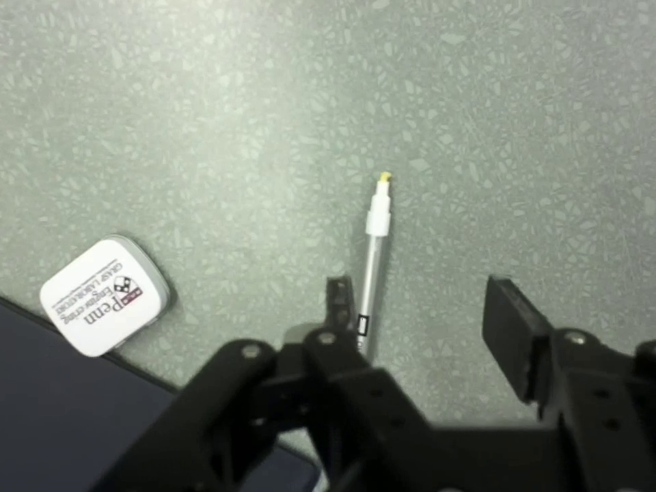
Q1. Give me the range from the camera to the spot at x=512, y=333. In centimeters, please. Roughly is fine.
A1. 15 cm

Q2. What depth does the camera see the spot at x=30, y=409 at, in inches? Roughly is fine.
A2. 11 in

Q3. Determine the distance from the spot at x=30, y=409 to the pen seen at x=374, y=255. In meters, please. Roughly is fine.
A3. 0.21 m

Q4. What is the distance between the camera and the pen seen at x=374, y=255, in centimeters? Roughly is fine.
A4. 25 cm

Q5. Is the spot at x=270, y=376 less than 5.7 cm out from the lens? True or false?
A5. false

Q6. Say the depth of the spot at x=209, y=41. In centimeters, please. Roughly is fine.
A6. 24 cm

